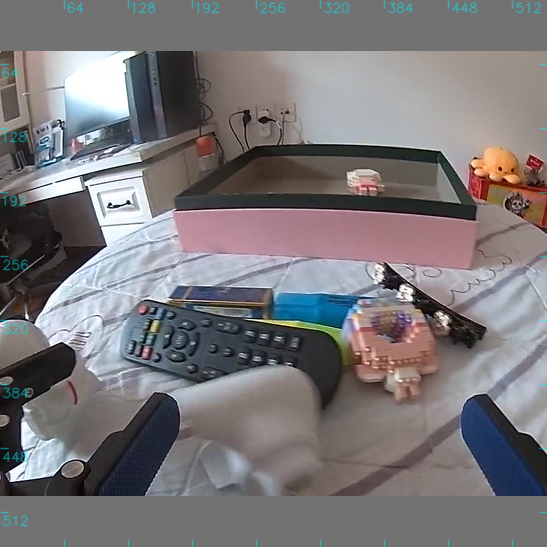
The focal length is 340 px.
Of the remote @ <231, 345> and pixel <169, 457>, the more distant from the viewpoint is the remote @ <231, 345>.
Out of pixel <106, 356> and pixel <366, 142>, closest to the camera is pixel <106, 356>.
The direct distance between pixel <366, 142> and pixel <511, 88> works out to 26.6 inches.
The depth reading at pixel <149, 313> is 8.8 inches.
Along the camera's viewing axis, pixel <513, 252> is 10.8 inches out.
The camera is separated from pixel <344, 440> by 5.7 inches.
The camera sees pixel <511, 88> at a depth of 37.6 inches.
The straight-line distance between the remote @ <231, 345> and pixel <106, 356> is 4.1 inches.
